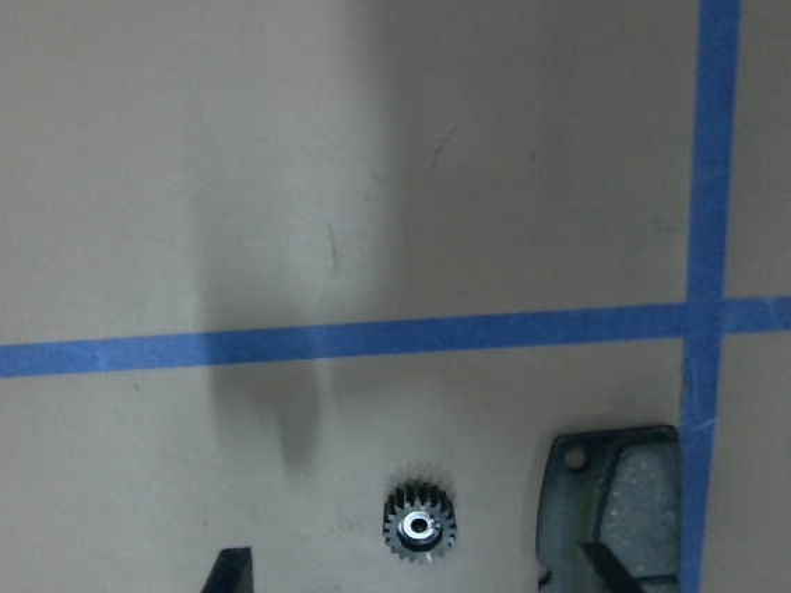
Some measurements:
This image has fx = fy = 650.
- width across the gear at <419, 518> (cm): 2.2
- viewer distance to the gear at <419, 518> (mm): 196
